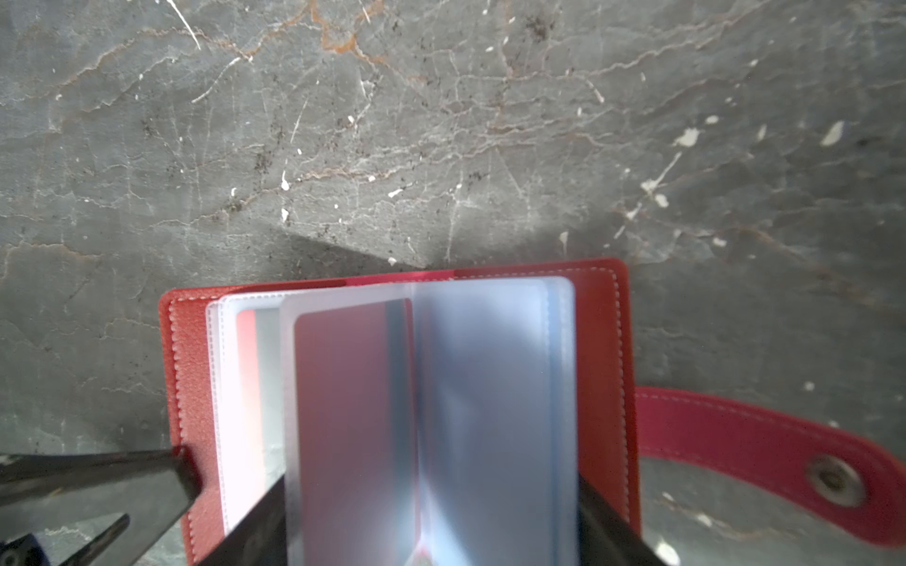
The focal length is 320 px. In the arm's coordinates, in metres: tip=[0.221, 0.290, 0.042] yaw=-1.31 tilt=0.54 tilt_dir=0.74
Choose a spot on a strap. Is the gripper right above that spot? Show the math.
Strap: at (800, 458)
Spot straight below the gripper: (452, 420)
Error right in the picture ≈ 0.110 m
Error up in the picture ≈ 0.000 m
Picture right, in the arm's axes = (cos(yaw), sin(yaw)) = (cos(-1.31), sin(-1.31)) = (0.258, -0.966)
Picture up, in the arm's axes = (-sin(yaw), cos(yaw)) = (0.966, 0.258)
Move = error right × picture right + error up × picture up = 0.110 × (0.258, -0.966) + 0.000 × (0.966, 0.258) = (0.028, -0.106) m
Goal = tip + move = (0.221, 0.290) + (0.028, -0.106) = (0.249, 0.184) m
Distance to move = √(0.028² + (-0.106)²) = 0.110 m
Lined up (within 0.02 m)? 0.110 ≥ 0.02, so no
